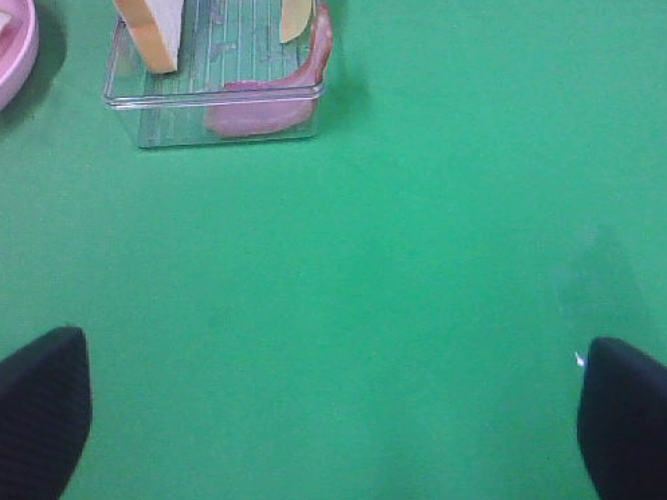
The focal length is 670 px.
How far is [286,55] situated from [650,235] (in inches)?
10.66

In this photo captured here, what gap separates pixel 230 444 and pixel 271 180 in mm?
163

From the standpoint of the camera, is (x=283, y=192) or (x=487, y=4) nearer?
(x=283, y=192)

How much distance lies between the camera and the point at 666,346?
1.154 feet

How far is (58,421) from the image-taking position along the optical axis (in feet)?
0.355

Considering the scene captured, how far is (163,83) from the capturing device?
1.537 feet

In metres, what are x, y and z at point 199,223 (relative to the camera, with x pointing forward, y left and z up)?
(0.406, 0.081, 0.016)

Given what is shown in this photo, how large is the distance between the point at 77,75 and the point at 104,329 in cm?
20.8

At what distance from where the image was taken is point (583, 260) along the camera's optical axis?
0.381 m

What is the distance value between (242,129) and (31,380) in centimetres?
34.5

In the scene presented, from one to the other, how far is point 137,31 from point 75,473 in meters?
0.270

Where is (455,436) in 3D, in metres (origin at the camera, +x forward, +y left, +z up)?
(0.332, -0.059, -0.090)

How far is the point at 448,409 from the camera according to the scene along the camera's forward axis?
0.339 meters

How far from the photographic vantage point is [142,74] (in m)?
0.464

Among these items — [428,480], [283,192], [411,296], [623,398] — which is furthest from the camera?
[283,192]

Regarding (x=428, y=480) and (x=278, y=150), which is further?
(x=278, y=150)

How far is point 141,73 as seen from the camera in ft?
1.516

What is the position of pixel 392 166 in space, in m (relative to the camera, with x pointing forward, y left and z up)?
(0.423, -0.038, 0.053)

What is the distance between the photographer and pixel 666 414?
0.318ft

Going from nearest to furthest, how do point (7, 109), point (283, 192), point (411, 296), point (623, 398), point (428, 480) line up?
point (623, 398) → point (428, 480) → point (411, 296) → point (283, 192) → point (7, 109)

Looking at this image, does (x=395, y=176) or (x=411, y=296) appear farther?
(x=395, y=176)

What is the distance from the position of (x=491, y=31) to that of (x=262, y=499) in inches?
14.00

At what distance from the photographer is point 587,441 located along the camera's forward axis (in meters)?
0.122
